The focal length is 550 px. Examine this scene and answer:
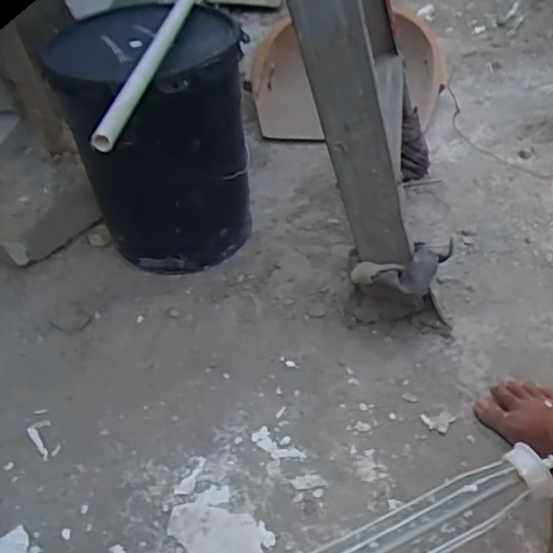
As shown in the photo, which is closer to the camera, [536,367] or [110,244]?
[536,367]

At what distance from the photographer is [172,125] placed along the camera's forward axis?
2.516 feet

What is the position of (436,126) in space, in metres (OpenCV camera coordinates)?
(0.367, -0.342, 1.259)

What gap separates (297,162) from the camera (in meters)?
1.208

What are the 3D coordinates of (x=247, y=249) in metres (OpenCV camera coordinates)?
(-0.052, -0.049, 0.998)

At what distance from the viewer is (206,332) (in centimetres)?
86.6

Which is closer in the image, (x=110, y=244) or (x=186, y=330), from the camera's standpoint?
(x=186, y=330)

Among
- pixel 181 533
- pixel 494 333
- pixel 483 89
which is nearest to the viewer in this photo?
pixel 181 533

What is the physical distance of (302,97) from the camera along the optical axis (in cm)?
139.3

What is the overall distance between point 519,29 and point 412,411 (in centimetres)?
131.7

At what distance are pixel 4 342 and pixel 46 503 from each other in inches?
12.85

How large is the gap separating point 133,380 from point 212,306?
175 millimetres

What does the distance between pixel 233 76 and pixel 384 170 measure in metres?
0.256

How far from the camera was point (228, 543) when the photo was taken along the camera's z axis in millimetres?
631

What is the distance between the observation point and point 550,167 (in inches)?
43.82

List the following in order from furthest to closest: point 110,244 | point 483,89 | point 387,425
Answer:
point 483,89 > point 110,244 > point 387,425

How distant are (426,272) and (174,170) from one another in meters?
0.395

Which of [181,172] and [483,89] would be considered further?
[483,89]

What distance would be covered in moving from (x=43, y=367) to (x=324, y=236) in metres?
0.521

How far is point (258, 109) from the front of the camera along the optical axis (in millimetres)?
1384

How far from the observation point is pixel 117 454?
73.3cm

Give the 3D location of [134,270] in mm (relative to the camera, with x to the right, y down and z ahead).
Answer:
(-253, -11, 991)

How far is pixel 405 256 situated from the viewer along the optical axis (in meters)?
0.754
